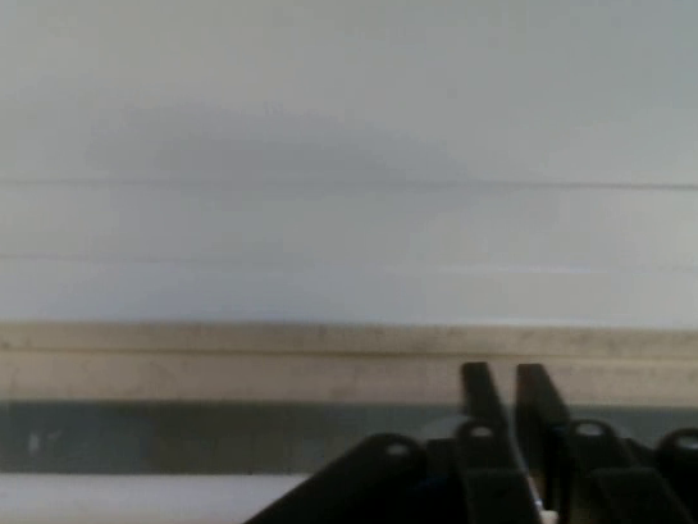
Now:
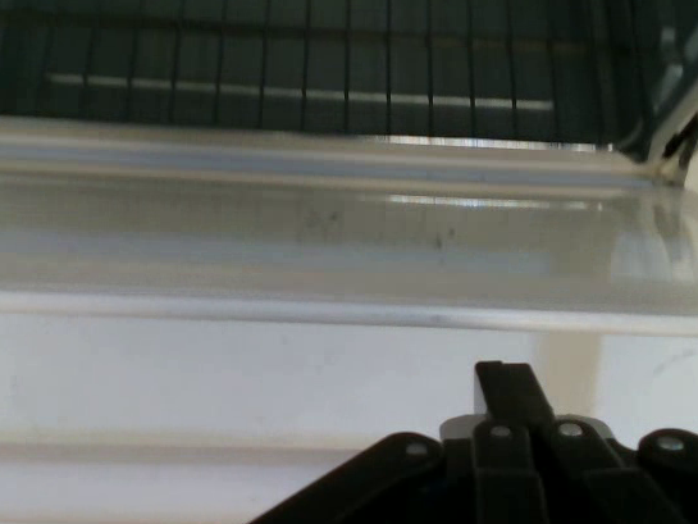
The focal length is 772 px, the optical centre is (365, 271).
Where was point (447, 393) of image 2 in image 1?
out of view
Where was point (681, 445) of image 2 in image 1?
on the gripper
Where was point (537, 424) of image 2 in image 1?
on the gripper
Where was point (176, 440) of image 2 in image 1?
out of view
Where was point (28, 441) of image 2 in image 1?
out of view
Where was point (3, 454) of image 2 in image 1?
out of view
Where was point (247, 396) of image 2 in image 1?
out of view
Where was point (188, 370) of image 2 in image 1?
out of view
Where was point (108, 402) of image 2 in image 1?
out of view
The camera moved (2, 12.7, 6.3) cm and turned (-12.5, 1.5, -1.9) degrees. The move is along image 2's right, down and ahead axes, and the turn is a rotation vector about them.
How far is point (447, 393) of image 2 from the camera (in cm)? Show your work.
Same point in image 1: out of view, so can't triangulate
Estimated depth ~ 41.6 cm
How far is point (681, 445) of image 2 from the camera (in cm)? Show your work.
Same point in image 1: it moves with the camera, so can't triangulate
Estimated depth ~ 13.2 cm
